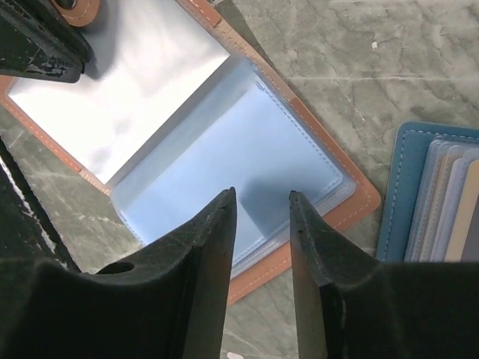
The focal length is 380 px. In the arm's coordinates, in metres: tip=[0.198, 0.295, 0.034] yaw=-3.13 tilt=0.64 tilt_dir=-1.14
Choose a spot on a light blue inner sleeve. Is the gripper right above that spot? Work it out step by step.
Light blue inner sleeve: at (239, 145)
Spot straight below the gripper: (267, 191)
Gap right in the picture ≈ -0.012 m
Gap up in the picture ≈ 0.019 m
Picture right, in the arm's axes = (cos(yaw), sin(yaw)) = (cos(-3.13), sin(-3.13)) = (-1.000, -0.012)
Picture up, in the arm's axes = (-sin(yaw), cos(yaw)) = (0.012, -1.000)
Move = gap right * picture right + gap up * picture up = -0.012 * (-1.000, -0.012) + 0.019 * (0.012, -1.000) = (0.012, -0.019) m
Goal = tip + move = (0.198, 0.295) + (0.012, -0.019) = (0.210, 0.276) m
Length of the move = sqrt(0.012^2 + (-0.019)^2) = 0.022 m
Lined up (within 0.02 m)? 0.022 >= 0.02, so no
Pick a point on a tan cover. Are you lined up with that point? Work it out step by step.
Tan cover: at (362, 203)
Spot straight below the gripper: (267, 191)
Gap right in the picture ≈ 0.038 m
Gap up in the picture ≈ -0.007 m
Picture right, in the arm's axes = (cos(yaw), sin(yaw)) = (cos(-3.13), sin(-3.13)) = (-1.000, -0.012)
Picture up, in the arm's axes = (-sin(yaw), cos(yaw)) = (0.012, -1.000)
Move = gap right * picture right + gap up * picture up = 0.038 * (-1.000, -0.012) + (-0.007) * (0.012, -1.000) = (-0.038, 0.007) m
Goal = tip + move = (0.198, 0.295) + (-0.038, 0.007) = (0.160, 0.302) m
Length of the move = sqrt((-0.038)^2 + 0.007^2) = 0.039 m
Lined up (within 0.02 m)? 0.039 >= 0.02, so no
